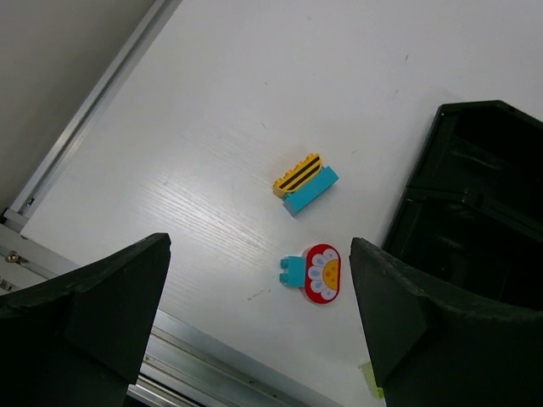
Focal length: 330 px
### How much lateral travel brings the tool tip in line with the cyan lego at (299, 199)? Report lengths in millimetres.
35 millimetres right.

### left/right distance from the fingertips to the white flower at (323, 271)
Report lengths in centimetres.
6.1 centimetres right.

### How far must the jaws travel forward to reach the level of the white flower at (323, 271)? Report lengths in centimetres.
9.1 centimetres.

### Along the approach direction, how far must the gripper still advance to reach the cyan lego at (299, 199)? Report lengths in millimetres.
158 millimetres.

